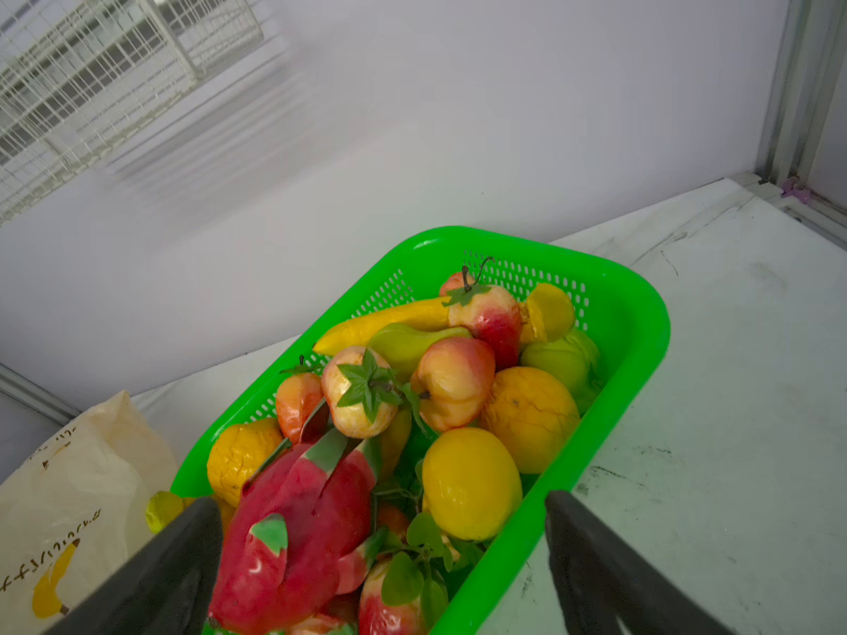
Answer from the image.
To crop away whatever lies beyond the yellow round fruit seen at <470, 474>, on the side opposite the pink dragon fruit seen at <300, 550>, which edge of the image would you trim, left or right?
right
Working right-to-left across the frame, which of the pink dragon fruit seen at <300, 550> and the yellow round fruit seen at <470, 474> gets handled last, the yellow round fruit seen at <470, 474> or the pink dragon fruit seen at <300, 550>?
the pink dragon fruit
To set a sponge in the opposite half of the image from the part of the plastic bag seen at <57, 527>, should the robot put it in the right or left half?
right
